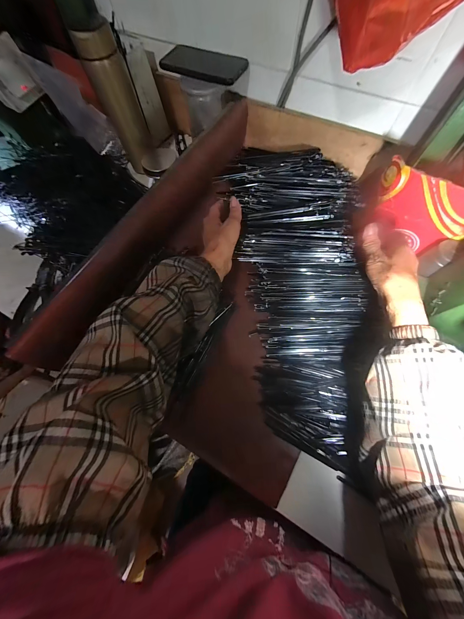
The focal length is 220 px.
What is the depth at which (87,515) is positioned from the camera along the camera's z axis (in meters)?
0.136

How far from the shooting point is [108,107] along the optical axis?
436 mm

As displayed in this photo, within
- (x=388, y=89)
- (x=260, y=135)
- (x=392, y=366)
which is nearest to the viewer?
(x=392, y=366)

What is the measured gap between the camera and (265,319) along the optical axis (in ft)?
1.236

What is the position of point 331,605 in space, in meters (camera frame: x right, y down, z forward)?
(0.076, 0.226, 0.167)

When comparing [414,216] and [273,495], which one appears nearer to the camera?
[273,495]

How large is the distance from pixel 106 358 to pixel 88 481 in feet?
0.316

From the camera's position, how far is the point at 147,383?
0.203 meters

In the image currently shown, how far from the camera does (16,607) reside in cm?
10.2

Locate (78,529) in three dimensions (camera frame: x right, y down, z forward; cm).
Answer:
(-9.2, 13.3, 13.2)

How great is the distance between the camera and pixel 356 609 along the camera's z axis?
18.6cm

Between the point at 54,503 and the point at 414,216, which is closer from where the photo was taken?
the point at 54,503

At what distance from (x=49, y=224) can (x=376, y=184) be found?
63.9 centimetres

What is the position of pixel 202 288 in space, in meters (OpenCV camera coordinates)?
(-0.039, -0.028, 0.283)

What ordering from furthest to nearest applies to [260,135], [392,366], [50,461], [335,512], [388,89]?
1. [260,135]
2. [388,89]
3. [335,512]
4. [392,366]
5. [50,461]

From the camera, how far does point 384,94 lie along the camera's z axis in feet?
1.165

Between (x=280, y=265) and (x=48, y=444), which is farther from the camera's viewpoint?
(x=280, y=265)

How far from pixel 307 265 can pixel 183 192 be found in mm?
256

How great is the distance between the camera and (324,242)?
1.226 ft

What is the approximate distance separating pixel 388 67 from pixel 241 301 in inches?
16.44

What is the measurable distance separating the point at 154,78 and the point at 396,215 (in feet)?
1.981

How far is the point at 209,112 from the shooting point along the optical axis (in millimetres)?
469

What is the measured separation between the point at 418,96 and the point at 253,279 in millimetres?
376
